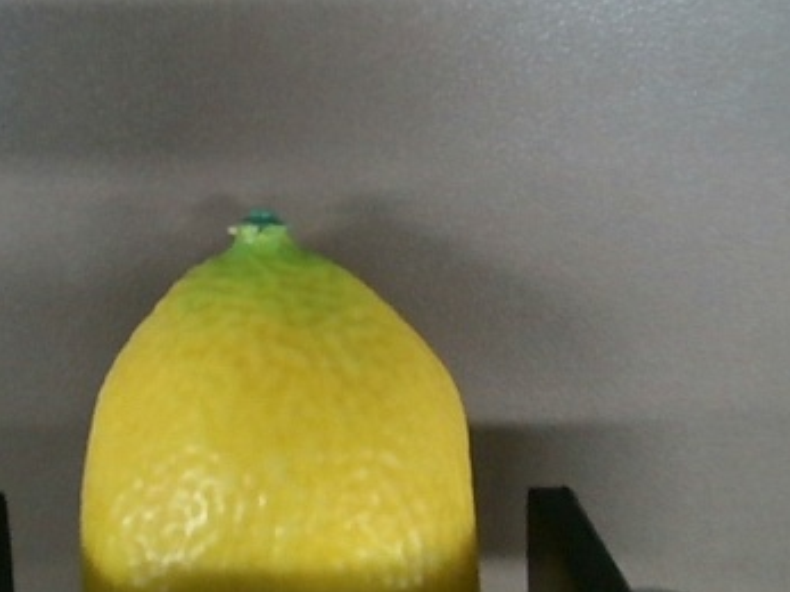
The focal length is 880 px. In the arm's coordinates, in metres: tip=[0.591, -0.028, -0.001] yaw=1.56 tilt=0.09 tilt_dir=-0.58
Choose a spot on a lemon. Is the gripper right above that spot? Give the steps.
Lemon: pixel (281, 570)
Where the gripper would land: (272, 487)
Error right in the picture ≈ 0.007 m
Error up in the picture ≈ 0.023 m (as if seen from straight overhead; perspective puts the point's pixel below the landing spot)
Picture right, in the arm's axes = (cos(yaw), sin(yaw)) = (cos(1.56), sin(1.56)) = (0.011, 1.000)
Picture up, in the arm's axes = (-sin(yaw), cos(yaw)) = (-1.000, 0.011)
Move = error right * picture right + error up * picture up = 0.007 * (0.011, 1.000) + 0.023 * (-1.000, 0.011) = (-0.023, 0.007) m
Target = tip + move = (0.591, -0.028) + (-0.023, 0.007) = (0.568, -0.021) m
Distance to move = sqrt((-0.023)^2 + 0.007^2) = 0.024 m
Lined up (within 0.02 m)? 0.024 >= 0.02, so no
